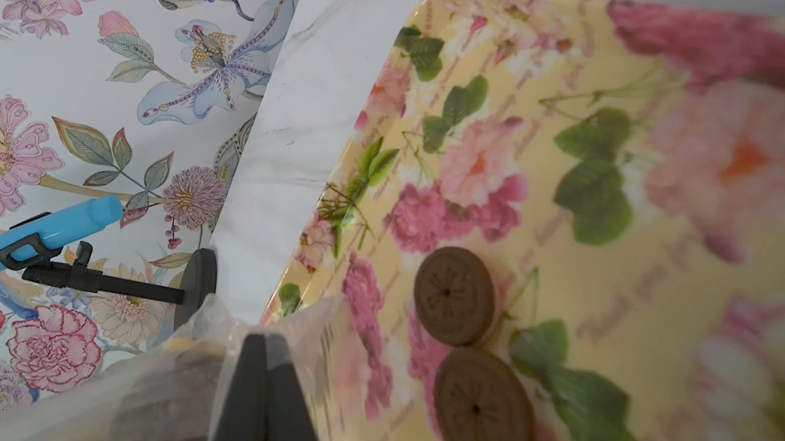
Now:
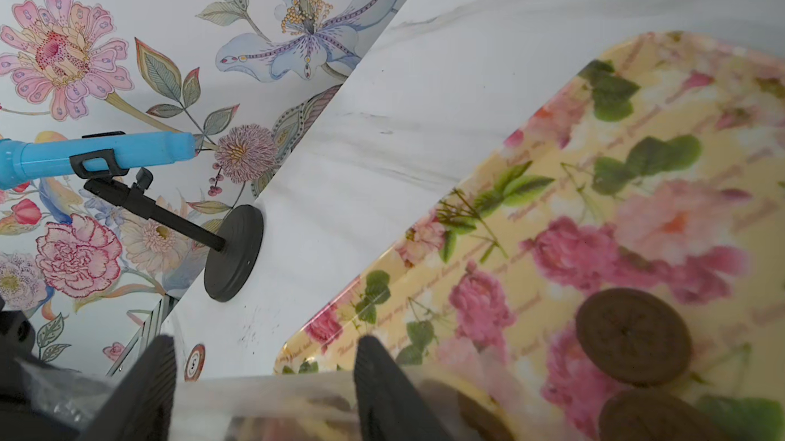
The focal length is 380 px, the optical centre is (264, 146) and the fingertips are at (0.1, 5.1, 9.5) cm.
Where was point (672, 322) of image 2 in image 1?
[476, 272]
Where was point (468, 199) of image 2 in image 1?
[342, 190]
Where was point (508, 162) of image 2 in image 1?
[363, 144]
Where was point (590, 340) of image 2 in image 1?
[423, 309]
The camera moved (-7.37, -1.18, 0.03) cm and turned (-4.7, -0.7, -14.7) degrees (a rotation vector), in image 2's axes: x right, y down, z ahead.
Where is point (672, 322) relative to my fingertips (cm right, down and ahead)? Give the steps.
In image 1: (476, 272)
Lens distortion: small
Without the rotation = (476, 272) rotated by (4.7, 0.7, 14.7) degrees = (442, 288)
Parallax in x = 442 - 672 = -230 px
Pixels from centre = 442 - 264 = 178 px
Depth = (focal length * move right - pixels from centre * move ahead) / parallax = (380 * (-7.37) - 178 * 0.03) / (-230) = (-2800.6 - 5.34) / (-230) = -2805.94 / (-230) = 12.2 cm
Right of the camera: about 13.1 cm
Down from the camera: about 5.3 cm
Offset = (right, down, depth) - fingertips = (13.1, 5.3, 12.2) - (0.1, 5.1, 9.5) = (13.0, 0.2, 2.7) cm
Between the fingers? no
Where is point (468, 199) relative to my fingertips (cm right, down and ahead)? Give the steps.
In image 1: (342, 190)
Lens distortion: small
Without the rotation = (342, 190) rotated by (4.7, 0.7, 14.7) degrees = (336, 178)
Parallax in x = 336 - 468 = -132 px
Pixels from centre = 336 - 264 = 72 px
Depth = (focal length * move right - pixels from centre * move ahead) / parallax = (380 * (-7.37) - 72 * 0.03) / (-132) = (-2800.6 - 2.16) / (-132) = -2802.76 / (-132) = 21.2 cm
Right of the camera: about 11.4 cm
Down from the camera: about 2.8 cm
Offset = (right, down, depth) - fingertips = (11.4, 2.8, 21.2) - (0.1, 5.1, 9.5) = (11.3, -2.3, 11.7) cm
Between the fingers? no
